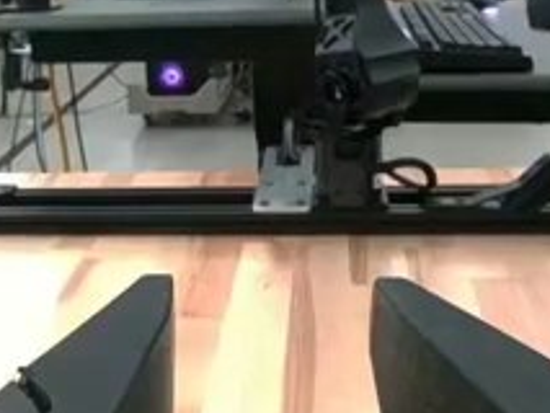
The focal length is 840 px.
viewer distance to point (370, 60) ... 66.3 centimetres
point (344, 184) camera range ... 73.0 centimetres
point (187, 256) z-depth ... 69.2 centimetres
